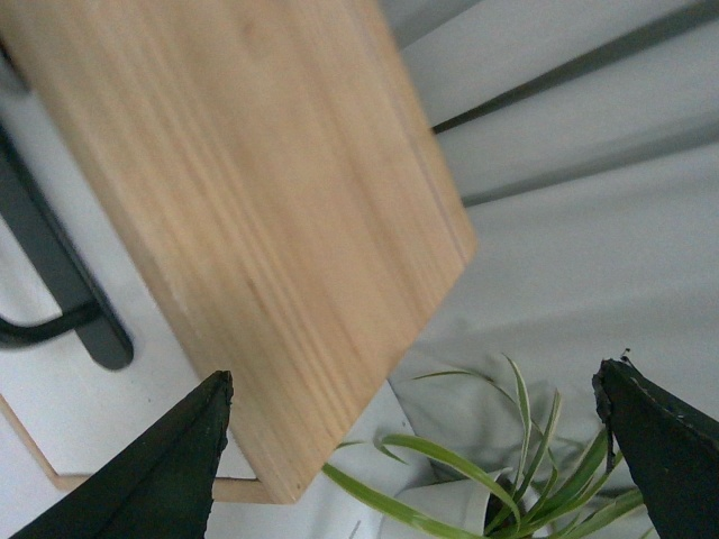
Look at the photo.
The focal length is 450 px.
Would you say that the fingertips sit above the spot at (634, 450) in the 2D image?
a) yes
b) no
a
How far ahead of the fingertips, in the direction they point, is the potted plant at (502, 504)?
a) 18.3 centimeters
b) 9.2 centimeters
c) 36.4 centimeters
a
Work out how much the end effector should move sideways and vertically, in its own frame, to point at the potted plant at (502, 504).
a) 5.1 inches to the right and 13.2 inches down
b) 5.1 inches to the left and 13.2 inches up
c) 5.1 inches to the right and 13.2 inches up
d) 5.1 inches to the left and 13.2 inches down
a
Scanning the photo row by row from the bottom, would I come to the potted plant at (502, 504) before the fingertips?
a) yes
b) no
a
